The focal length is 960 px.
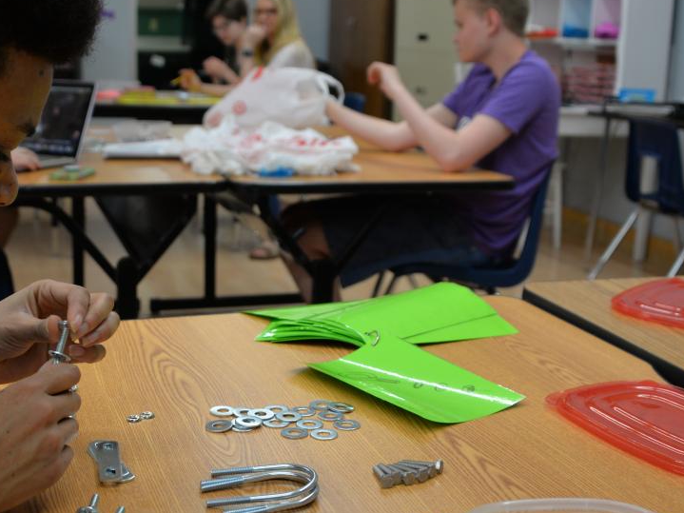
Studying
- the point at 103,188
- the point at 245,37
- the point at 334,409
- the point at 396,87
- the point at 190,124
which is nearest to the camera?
the point at 334,409

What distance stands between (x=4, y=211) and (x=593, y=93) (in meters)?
3.54

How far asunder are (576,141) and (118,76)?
372 cm

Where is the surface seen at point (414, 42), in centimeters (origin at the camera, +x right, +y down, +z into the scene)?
(49, -147, 669)

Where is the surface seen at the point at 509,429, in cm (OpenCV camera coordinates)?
(19, 19, 111)

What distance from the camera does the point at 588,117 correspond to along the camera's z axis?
212 inches

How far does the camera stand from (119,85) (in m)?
5.51

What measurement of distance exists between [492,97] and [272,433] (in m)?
2.10

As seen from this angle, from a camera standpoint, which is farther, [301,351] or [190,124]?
[190,124]

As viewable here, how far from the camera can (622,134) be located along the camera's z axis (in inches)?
219

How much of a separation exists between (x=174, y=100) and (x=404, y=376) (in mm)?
3921

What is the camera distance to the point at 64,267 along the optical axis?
4.50 metres

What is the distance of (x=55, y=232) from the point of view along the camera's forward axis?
16.1 feet

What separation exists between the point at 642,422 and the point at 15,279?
362cm

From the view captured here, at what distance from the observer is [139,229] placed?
3.35 meters

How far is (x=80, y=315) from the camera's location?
3.52 feet

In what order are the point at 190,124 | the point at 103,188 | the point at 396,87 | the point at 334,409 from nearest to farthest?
the point at 334,409 < the point at 103,188 < the point at 396,87 < the point at 190,124

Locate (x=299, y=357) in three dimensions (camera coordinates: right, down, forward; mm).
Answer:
(-59, 137, 1309)

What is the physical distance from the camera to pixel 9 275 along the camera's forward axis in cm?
282

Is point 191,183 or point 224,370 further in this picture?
point 191,183

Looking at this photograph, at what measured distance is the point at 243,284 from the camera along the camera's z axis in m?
4.45

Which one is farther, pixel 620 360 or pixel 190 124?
pixel 190 124

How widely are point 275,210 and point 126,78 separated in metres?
4.44
